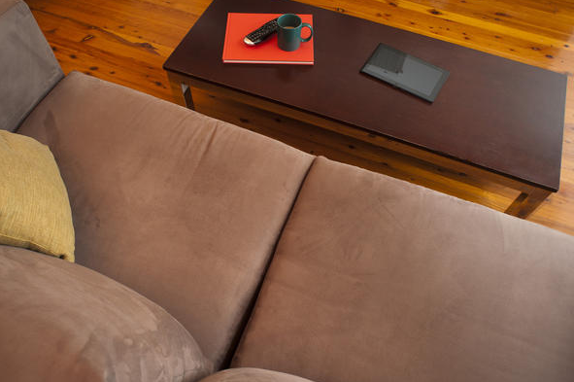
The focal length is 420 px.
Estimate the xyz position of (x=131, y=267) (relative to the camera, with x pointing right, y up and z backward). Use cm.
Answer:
(-36, -18, -97)

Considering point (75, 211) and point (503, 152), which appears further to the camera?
point (503, 152)

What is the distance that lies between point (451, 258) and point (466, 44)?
1522 millimetres

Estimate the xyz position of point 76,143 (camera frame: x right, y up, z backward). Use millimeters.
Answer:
(-587, 132, -1148)

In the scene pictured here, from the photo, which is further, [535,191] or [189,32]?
[189,32]

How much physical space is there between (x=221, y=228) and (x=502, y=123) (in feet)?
3.03

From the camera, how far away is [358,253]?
1.00 metres

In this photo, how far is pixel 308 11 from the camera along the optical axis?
1.61 m

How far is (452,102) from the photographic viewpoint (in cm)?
135

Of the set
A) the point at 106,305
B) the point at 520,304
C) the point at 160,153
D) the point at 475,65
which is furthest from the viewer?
the point at 475,65

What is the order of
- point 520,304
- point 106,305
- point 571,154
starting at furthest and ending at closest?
point 571,154 → point 520,304 → point 106,305

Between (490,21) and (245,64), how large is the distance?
1.51 meters

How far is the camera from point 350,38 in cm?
153

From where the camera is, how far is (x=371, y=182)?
112cm

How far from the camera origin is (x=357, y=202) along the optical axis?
108 cm

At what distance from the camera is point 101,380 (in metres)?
0.51

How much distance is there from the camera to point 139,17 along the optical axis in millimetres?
2172

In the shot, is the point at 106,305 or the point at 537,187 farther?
the point at 537,187

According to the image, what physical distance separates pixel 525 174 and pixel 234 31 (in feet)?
3.52

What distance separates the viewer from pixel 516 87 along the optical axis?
1.39 metres

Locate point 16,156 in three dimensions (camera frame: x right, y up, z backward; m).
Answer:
(-0.56, 0.07, -0.85)

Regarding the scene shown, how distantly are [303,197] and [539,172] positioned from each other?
69cm

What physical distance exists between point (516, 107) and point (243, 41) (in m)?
0.94
